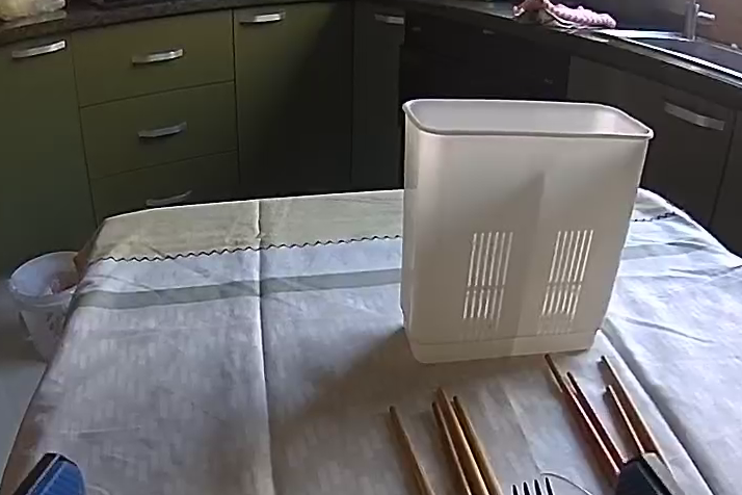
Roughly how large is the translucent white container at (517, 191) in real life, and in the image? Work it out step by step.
Physical size: about 16.3 cm
Edges: (524, 354), (527, 101)
Size in pixels = sqrt((527 - 524)^2 + (354 - 101)^2) = 253 px
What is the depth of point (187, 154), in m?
1.837
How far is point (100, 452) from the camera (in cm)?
33.5
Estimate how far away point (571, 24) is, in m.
1.228
